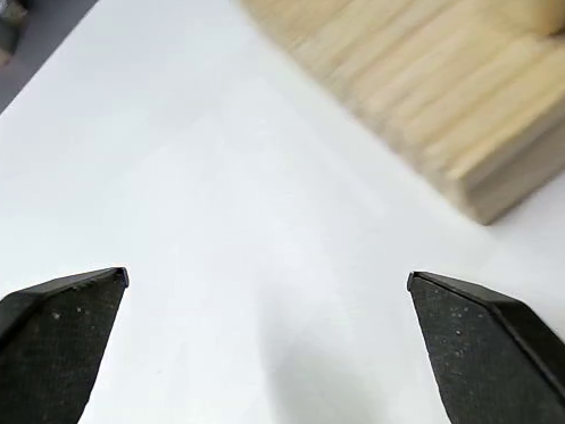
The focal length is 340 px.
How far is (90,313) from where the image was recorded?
7.8cm

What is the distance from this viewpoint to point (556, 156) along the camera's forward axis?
92mm

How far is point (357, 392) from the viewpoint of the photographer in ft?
0.302

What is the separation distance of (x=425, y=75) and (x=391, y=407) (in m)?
0.101

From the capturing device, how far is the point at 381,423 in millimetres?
86

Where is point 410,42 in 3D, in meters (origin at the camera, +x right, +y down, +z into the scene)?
(0.044, -0.057, 0.127)

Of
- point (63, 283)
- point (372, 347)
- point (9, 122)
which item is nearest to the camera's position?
point (63, 283)

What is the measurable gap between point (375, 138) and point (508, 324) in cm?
7.9

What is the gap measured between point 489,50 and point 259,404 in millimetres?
128

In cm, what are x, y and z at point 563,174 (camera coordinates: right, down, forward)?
(7.2, -0.9, 9.2)

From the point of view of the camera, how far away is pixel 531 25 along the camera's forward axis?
10.2 centimetres

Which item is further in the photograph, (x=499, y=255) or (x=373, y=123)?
(x=373, y=123)

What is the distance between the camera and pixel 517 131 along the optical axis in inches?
3.73

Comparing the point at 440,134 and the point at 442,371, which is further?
the point at 440,134

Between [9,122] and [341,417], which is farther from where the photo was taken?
[9,122]

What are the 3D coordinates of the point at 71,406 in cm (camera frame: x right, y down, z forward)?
(-4.4, 4.1, 6.7)

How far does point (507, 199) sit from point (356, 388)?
0.066 metres

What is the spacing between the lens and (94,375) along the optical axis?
0.255 ft

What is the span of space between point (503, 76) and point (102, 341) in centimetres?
12.8

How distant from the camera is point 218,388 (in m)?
0.116

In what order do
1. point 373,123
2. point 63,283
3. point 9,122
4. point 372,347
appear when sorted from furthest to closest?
point 9,122, point 373,123, point 372,347, point 63,283

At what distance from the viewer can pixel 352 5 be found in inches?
6.02

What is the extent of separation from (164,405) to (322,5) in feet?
0.595
